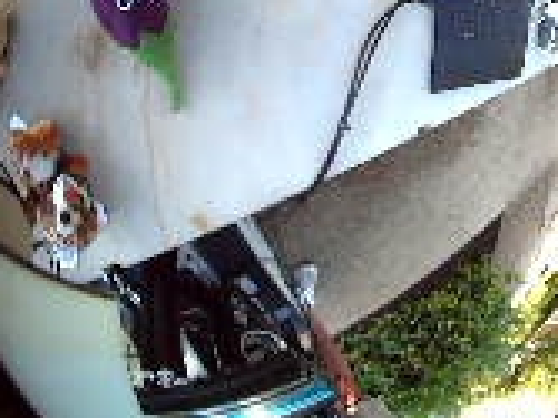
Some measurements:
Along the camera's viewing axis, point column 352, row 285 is 147.5cm out.
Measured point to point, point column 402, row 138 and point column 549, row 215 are 439.6cm apart.
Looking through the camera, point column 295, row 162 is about 38.2cm away.
